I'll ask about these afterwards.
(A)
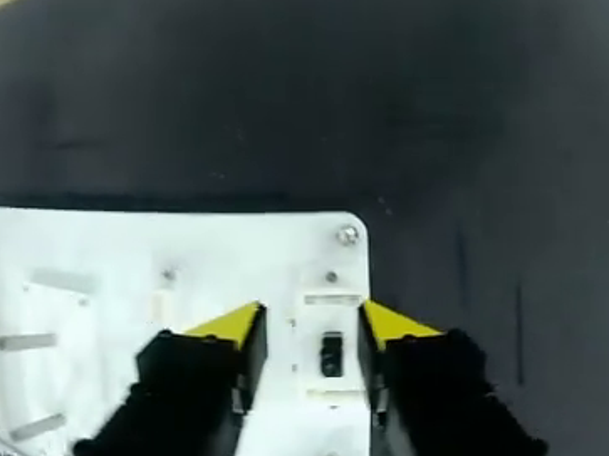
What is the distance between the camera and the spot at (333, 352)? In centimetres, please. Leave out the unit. 13.1
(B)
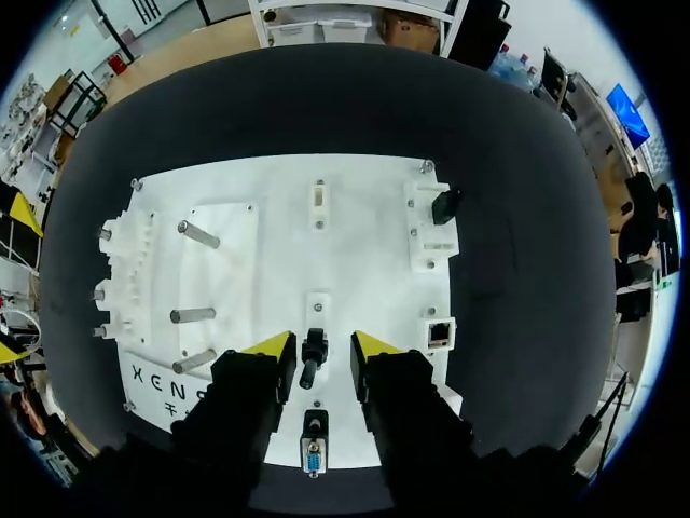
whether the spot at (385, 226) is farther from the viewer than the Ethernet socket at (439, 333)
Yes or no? yes
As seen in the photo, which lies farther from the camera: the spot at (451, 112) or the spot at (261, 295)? spot at (451, 112)
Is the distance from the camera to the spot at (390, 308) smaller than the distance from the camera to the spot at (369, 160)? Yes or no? yes
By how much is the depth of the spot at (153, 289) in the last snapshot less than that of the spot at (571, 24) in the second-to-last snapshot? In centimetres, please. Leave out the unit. 3.3
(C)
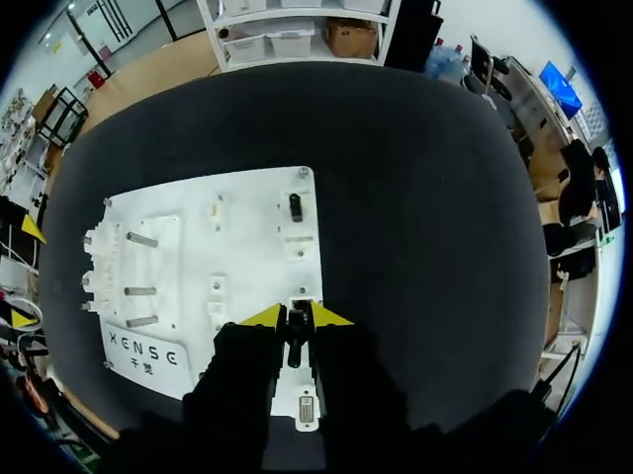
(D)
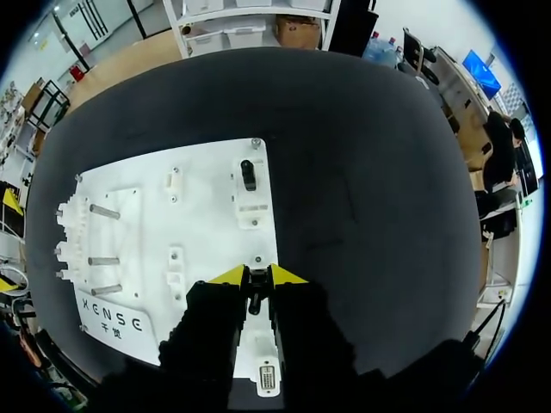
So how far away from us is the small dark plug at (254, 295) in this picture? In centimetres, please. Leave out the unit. 9.2
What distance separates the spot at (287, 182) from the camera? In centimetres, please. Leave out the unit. 17.5
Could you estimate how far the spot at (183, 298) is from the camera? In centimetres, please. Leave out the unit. 13.8
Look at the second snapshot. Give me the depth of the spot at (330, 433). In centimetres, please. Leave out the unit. 12.4
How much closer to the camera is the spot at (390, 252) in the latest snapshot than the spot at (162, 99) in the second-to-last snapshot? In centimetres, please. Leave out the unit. 9.9
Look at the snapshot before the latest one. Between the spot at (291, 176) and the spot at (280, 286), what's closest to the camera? spot at (280, 286)
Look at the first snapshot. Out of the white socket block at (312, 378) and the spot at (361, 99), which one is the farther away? spot at (361, 99)
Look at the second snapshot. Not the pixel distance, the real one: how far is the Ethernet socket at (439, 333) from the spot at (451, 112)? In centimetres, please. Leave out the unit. 21.9
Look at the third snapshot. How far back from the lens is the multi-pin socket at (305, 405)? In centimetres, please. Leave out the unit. 14.2
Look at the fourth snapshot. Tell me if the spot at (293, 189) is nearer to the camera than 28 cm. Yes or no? yes
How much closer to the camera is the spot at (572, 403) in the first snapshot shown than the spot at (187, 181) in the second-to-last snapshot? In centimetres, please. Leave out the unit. 6.2
